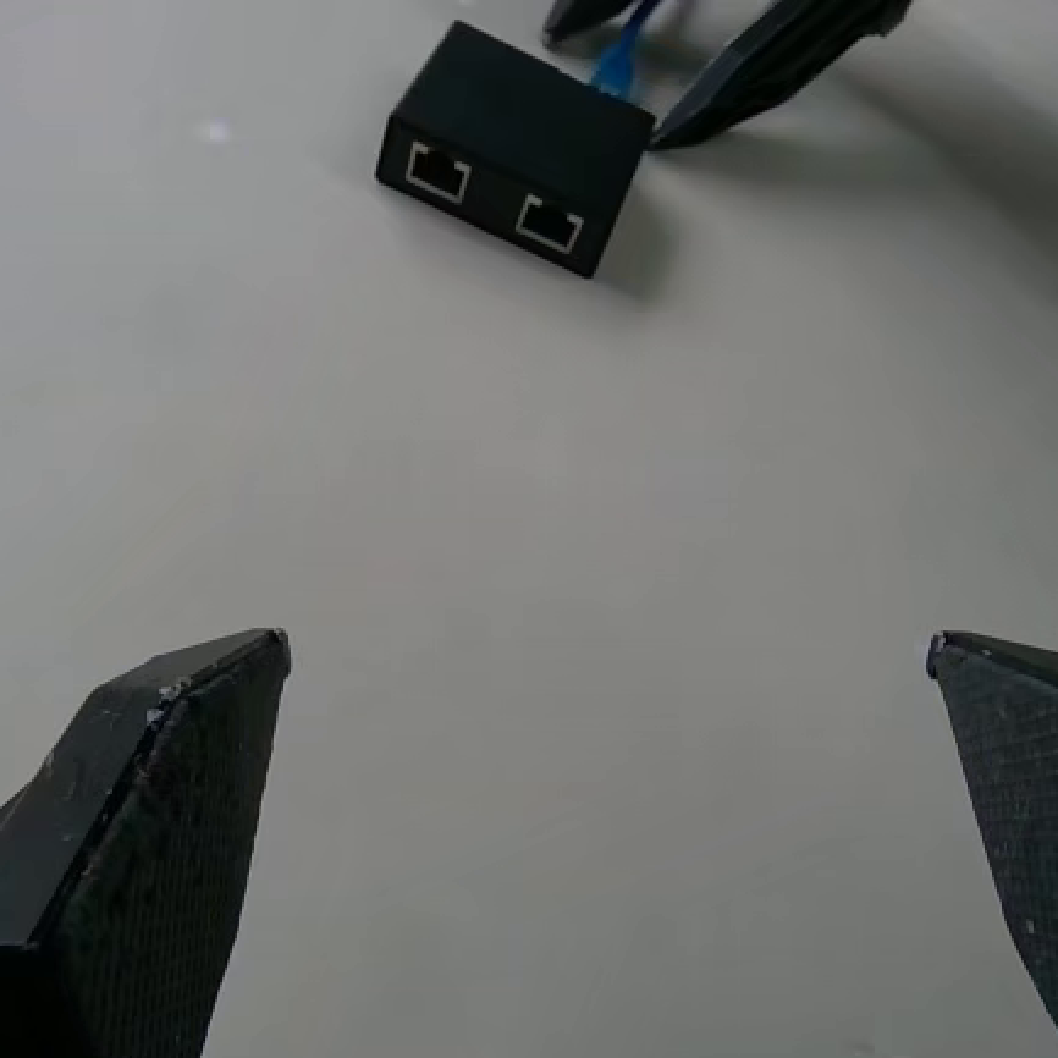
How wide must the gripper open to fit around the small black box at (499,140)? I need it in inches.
2.0 in
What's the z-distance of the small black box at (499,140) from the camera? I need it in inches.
8.2 in
